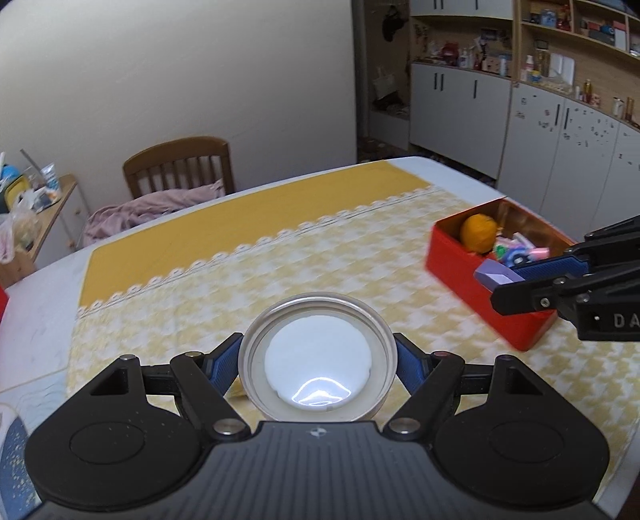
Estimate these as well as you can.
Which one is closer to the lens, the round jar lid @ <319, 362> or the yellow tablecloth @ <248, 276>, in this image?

round jar lid

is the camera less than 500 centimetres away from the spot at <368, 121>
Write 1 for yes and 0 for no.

1

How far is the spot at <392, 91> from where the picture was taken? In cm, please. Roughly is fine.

274

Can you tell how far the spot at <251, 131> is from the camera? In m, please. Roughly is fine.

1.15

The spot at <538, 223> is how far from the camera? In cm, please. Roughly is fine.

36

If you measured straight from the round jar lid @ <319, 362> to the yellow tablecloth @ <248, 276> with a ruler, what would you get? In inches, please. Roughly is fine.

11

